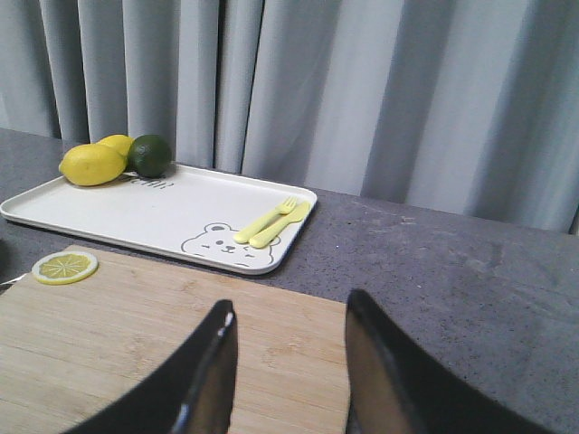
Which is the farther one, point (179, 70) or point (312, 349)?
point (179, 70)

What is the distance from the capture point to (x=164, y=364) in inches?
3.24

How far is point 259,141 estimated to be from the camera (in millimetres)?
780

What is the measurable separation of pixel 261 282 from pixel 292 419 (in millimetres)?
192

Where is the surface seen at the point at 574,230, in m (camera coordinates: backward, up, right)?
(-0.707, -0.037, 0.452)

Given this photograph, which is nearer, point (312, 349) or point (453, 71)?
point (312, 349)

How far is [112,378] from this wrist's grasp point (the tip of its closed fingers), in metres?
0.272

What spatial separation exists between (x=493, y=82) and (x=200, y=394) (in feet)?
2.307

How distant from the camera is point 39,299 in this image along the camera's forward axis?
405 millimetres

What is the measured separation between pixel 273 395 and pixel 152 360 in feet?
0.330

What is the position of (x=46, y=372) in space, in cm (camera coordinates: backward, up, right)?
(-33.3, -12.3, -17.8)

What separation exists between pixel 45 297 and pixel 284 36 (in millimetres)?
506

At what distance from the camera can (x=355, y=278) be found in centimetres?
51.9

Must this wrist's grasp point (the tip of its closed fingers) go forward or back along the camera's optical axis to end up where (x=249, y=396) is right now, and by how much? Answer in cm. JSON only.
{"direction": "forward", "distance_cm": 21.0}

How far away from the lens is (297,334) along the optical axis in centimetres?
39.4

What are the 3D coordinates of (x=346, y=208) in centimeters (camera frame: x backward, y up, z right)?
(-70.7, -0.3, 9.4)

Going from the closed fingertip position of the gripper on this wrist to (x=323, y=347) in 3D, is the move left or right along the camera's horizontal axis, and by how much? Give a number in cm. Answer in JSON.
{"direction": "right", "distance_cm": 2.8}

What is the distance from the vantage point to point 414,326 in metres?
0.448

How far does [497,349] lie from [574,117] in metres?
0.412

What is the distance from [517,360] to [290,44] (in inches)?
21.35

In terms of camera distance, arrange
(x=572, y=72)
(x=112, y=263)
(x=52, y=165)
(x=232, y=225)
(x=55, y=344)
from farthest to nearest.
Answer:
(x=52, y=165)
(x=572, y=72)
(x=232, y=225)
(x=112, y=263)
(x=55, y=344)

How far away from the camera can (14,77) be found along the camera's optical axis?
857mm

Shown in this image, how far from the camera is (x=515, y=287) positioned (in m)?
0.537

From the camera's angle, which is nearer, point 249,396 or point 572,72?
point 249,396

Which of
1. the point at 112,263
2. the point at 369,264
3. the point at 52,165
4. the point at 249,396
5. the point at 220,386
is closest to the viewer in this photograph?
the point at 220,386

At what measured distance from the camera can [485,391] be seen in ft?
1.236

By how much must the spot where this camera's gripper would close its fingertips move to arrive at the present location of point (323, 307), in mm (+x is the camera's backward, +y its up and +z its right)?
(-317, -66, 33)
